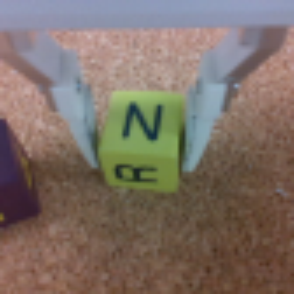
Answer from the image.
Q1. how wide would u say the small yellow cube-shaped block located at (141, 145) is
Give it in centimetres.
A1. 3.4 cm

